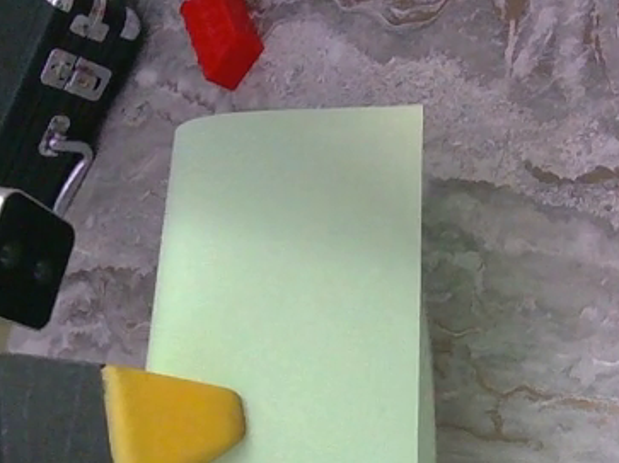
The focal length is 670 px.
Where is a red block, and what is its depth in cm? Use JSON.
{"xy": [222, 29], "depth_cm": 35.6}
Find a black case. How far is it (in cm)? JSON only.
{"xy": [52, 38], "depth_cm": 43.2}
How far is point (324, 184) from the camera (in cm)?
20.8
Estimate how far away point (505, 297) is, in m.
0.230
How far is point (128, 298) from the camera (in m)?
0.429
